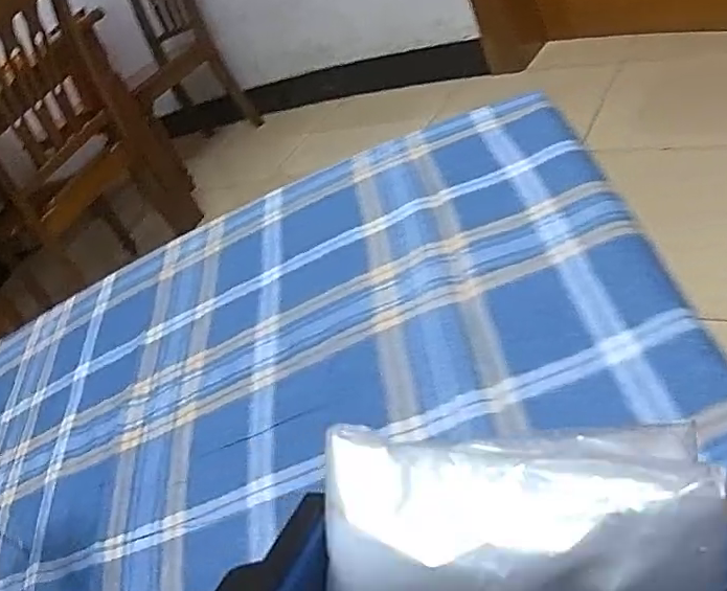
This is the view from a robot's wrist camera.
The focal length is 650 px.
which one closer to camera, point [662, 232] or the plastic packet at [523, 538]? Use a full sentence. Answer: Weighing point [662, 232] against the plastic packet at [523, 538] for camera distance, the nearer is the plastic packet at [523, 538].
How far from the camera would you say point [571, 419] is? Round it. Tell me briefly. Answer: The camera sees point [571, 419] at a depth of 21 cm.
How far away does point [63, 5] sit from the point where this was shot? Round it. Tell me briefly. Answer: The camera sees point [63, 5] at a depth of 131 cm.
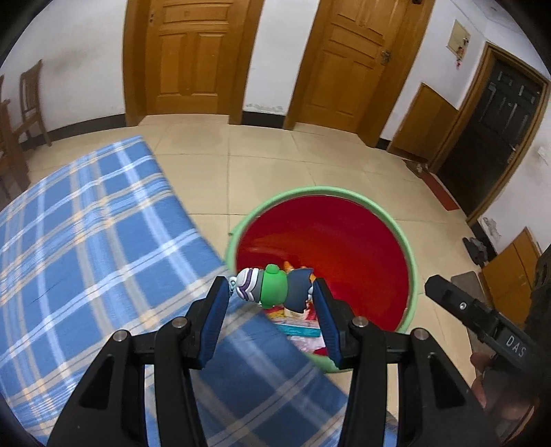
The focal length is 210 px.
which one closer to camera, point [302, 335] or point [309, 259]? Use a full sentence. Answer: Weighing point [302, 335] against point [309, 259] for camera distance, the nearer is point [302, 335].
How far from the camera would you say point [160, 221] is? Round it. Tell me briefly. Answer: The camera sees point [160, 221] at a depth of 19 cm.
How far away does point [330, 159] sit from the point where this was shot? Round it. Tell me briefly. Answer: The camera sees point [330, 159] at a depth of 147 cm.
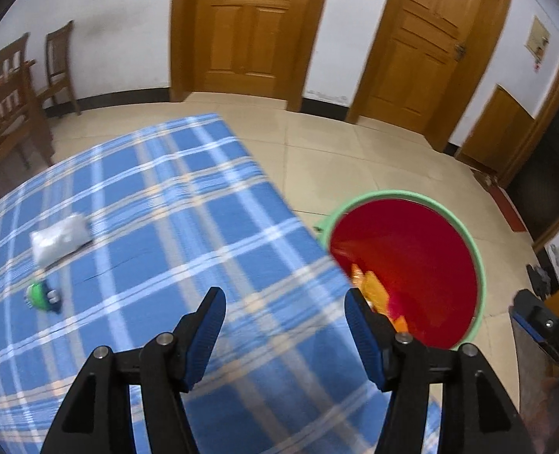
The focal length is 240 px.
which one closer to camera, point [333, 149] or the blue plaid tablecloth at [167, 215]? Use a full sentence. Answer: Weighing point [333, 149] against the blue plaid tablecloth at [167, 215] for camera distance, the nearer is the blue plaid tablecloth at [167, 215].
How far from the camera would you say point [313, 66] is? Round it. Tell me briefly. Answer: The camera sees point [313, 66] at a depth of 130 cm.
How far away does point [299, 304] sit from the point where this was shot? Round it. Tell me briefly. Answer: The camera sees point [299, 304] at a depth of 17 cm.
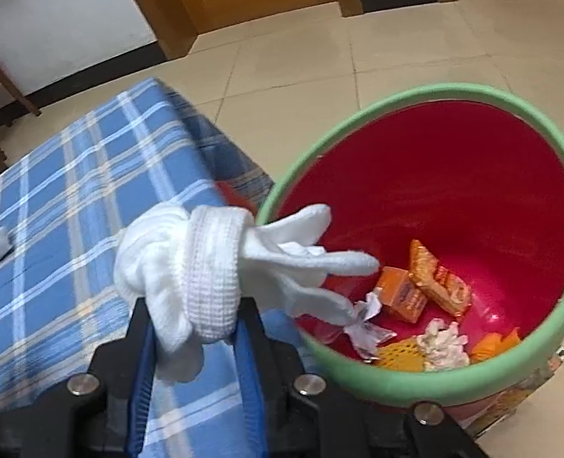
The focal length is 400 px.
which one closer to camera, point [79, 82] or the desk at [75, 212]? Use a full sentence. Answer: Weighing point [79, 82] against the desk at [75, 212] for camera distance, the nearer is the desk at [75, 212].
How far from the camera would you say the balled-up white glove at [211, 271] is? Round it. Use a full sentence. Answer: The camera sees the balled-up white glove at [211, 271] at a depth of 11 cm.
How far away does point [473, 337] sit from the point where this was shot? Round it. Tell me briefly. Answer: The camera sees point [473, 337] at a depth of 40 cm.
